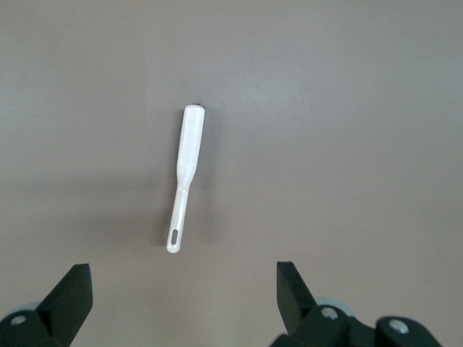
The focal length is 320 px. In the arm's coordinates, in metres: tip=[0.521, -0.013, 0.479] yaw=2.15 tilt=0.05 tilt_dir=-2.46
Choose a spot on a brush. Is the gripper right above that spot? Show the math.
Brush: at (185, 172)
Where the gripper would land: (198, 167)
Error right in the image ≈ -0.024 m
Error up in the image ≈ -0.004 m
Image right, in the arm's axes = (cos(yaw), sin(yaw)) = (cos(2.15), sin(2.15)) = (-0.547, 0.837)
Image up, in the arm's axes = (-sin(yaw), cos(yaw)) = (-0.837, -0.547)
Move = error right × image right + error up × image up = -0.024 × (-0.547, 0.837) + (-0.004) × (-0.837, -0.547) = (0.016, -0.018) m
Target = tip + move = (0.521, -0.013) + (0.016, -0.018) = (0.537, -0.031) m
Length of the move = √(0.016² + (-0.018)²) = 0.024 m
Lined up (within 0.02 m)? 0.024 ≥ 0.02, so no
